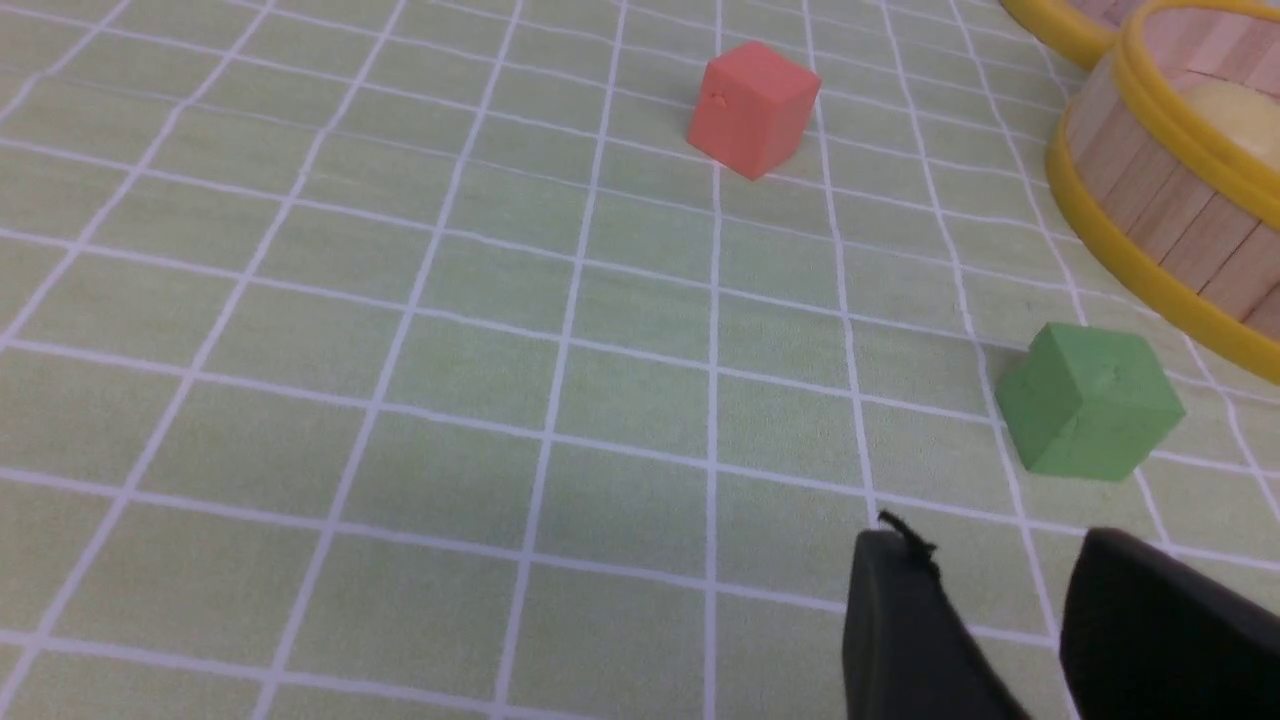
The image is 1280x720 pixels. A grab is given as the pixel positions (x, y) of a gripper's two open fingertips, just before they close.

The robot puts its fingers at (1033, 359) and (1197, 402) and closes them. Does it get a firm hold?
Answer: No

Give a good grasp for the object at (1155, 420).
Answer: [[1014, 349], [1126, 503]]

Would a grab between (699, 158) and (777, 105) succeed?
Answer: Yes

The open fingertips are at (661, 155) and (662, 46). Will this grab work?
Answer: No

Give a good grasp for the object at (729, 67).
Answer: [[691, 100], [803, 166]]

